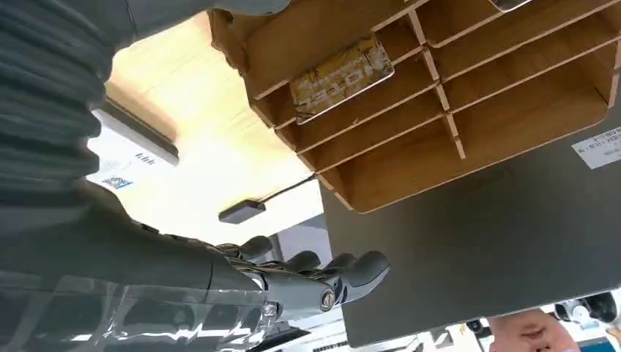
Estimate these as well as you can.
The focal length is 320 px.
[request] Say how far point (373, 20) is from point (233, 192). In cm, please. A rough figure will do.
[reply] Approx. 38 centimetres.
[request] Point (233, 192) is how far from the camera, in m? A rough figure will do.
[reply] Approx. 0.50 metres.
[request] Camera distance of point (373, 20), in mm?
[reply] Approx. 169 millimetres.
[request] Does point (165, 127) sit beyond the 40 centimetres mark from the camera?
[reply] No.
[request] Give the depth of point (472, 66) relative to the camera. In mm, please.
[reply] Approx. 187 millimetres.
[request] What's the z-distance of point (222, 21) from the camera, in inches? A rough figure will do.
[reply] Approx. 8 inches.
